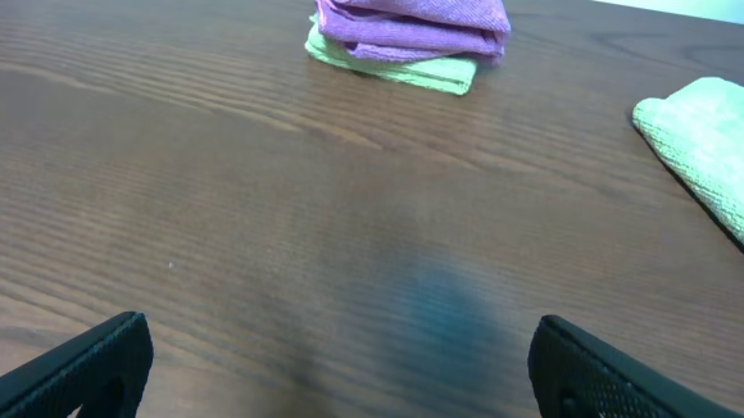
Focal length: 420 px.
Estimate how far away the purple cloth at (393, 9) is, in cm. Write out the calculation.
True size ≈ 14.2 cm
Endpoints: (318, 9), (503, 9)
Size in pixels = 503 − 318 = 185 px
Distance from the camera = focal length × true size / size in pixels = 420 × 14.2 / 185 = 32.2 cm
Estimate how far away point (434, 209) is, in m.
0.279
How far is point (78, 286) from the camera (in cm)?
22.8
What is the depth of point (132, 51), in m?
0.380
